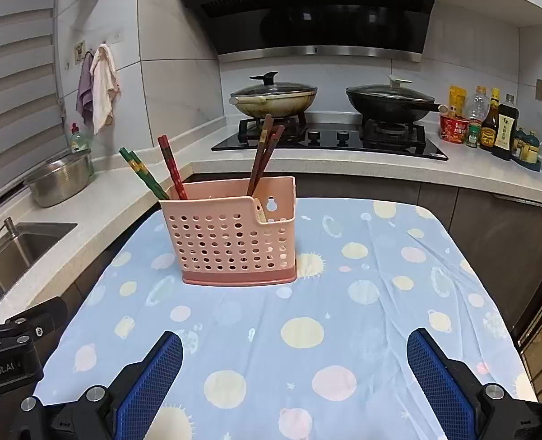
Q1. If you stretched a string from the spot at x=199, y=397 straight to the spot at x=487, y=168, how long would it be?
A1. 94.7 cm

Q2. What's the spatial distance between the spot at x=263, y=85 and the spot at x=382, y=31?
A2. 52.9 cm

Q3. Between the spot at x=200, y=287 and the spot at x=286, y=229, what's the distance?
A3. 16.6 cm

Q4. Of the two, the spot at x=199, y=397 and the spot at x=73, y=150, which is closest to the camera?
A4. The spot at x=199, y=397

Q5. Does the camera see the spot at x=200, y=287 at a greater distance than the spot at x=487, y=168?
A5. No

